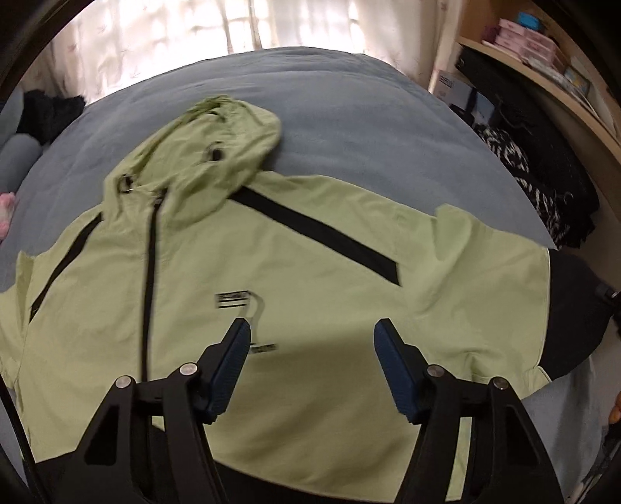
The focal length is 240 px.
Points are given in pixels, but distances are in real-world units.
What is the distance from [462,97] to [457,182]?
0.78 metres

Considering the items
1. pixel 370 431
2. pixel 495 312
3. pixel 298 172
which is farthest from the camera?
pixel 298 172

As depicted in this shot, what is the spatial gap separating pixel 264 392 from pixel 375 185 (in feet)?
0.80

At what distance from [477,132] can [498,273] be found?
728 mm

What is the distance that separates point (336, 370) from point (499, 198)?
13.88 inches

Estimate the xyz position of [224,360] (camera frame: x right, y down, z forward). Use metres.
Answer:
(-0.031, 0.037, 0.079)

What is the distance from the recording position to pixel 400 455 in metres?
0.12

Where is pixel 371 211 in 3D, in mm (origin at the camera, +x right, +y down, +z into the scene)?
(67, -54, 242)

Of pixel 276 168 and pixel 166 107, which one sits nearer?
pixel 276 168

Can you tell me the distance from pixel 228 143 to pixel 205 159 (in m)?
0.03

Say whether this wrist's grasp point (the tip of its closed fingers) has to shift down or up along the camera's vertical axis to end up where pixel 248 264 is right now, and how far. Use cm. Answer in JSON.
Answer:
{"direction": "up", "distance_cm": 3.3}

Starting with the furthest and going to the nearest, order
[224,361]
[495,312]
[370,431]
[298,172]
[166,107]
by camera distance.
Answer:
[166,107], [298,172], [495,312], [370,431], [224,361]

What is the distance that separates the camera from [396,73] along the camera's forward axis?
56.4cm

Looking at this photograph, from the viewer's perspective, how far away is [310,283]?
0.20 metres

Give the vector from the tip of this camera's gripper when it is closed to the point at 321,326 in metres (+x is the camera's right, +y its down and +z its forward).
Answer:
(0.011, 0.016, 0.050)

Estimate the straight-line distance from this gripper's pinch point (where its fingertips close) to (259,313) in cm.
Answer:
6.7

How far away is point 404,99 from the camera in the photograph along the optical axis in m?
0.43

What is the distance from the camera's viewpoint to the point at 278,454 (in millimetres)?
126

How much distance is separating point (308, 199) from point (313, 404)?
0.20m

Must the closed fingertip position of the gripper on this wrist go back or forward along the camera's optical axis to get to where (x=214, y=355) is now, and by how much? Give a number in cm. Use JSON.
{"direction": "back", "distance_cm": 5.0}

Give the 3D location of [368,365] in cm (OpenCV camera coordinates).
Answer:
(4.6, 7.8, 16.4)

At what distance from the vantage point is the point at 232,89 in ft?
1.32

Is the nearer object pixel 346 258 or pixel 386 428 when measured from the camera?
pixel 386 428

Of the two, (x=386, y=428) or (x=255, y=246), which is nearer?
(x=386, y=428)

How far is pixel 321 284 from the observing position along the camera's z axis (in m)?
0.20

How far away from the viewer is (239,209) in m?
0.24

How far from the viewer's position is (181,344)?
0.17 metres
